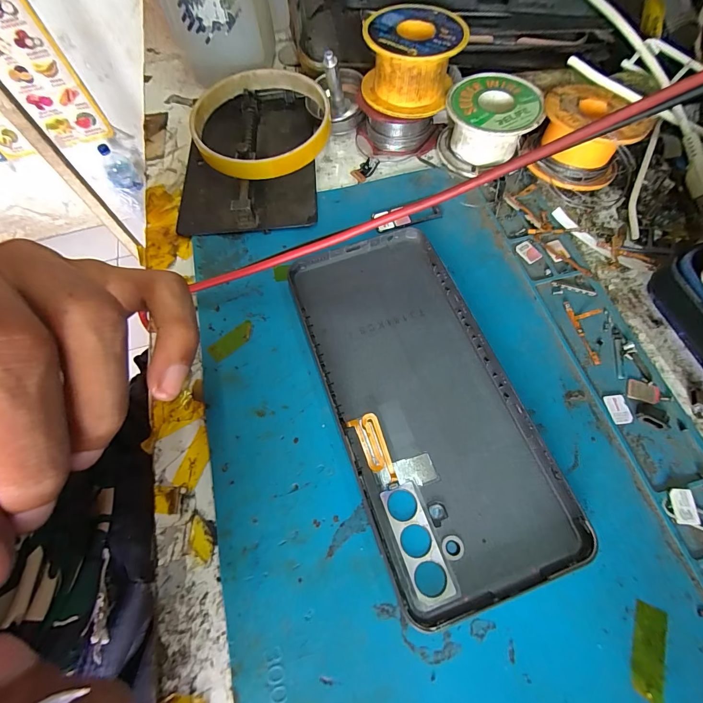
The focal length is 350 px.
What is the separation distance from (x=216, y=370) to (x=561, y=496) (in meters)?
0.154

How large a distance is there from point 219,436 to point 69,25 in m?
1.388

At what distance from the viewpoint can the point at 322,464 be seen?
14.6cm

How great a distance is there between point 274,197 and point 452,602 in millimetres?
211

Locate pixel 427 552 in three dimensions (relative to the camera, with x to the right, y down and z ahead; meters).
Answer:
(0.028, 0.075, 0.132)

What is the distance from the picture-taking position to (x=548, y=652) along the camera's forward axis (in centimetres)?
12.0

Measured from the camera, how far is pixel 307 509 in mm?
139

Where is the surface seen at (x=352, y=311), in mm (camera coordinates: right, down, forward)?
(0, -20, 174)

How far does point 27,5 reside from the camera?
2.916 ft

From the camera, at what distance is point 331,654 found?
0.120 metres

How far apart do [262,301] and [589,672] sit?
192mm

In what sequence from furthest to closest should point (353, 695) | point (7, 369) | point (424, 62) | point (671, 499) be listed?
1. point (424, 62)
2. point (671, 499)
3. point (353, 695)
4. point (7, 369)

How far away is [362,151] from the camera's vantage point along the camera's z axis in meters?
0.226

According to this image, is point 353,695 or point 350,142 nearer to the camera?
point 353,695

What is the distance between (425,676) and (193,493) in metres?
0.106

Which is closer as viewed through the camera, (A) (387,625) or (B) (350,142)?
(A) (387,625)

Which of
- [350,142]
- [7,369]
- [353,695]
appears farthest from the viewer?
[350,142]

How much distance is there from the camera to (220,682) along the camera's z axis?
119 mm

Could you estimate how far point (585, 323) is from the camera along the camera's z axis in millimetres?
169

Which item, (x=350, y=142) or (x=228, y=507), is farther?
(x=350, y=142)

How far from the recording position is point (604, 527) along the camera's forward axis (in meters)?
0.133

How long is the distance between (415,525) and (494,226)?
15.9 cm

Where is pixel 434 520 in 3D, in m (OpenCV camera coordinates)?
(0.032, 0.065, 0.136)
